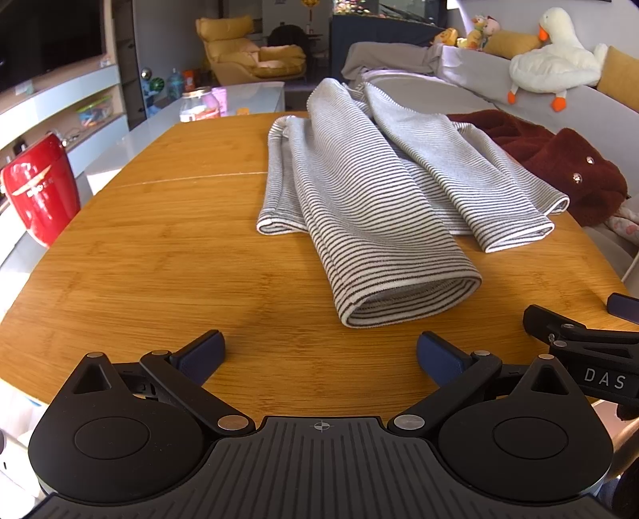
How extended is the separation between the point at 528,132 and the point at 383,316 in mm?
733

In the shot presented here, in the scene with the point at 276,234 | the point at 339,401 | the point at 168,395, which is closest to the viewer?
the point at 168,395

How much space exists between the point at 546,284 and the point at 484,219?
75 mm

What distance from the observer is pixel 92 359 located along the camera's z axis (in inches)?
2.97

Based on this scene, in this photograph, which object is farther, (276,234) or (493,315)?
(276,234)

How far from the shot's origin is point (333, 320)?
0.555 feet

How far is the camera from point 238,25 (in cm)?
208.8

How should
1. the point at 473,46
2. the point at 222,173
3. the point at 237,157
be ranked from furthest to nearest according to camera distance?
1. the point at 473,46
2. the point at 237,157
3. the point at 222,173

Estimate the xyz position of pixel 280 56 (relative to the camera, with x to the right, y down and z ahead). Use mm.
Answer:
(-347, -1799, 2139)

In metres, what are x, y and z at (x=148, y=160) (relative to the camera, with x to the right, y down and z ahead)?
(-0.249, -0.148, 0.362)

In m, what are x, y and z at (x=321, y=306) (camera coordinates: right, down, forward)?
(0.001, 0.026, 0.177)

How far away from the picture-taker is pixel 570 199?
0.34 m

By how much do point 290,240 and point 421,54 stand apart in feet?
7.66

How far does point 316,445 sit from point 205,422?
2.8 cm

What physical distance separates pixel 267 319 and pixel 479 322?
0.13 m

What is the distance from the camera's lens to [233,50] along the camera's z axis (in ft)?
6.91

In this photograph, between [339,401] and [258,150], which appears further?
[258,150]

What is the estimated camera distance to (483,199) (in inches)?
9.30

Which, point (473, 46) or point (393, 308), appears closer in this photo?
point (393, 308)

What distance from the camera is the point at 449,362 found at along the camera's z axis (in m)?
0.10

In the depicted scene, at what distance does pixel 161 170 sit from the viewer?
1.075ft

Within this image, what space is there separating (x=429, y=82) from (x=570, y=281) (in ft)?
5.21

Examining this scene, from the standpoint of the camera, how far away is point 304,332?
164 millimetres
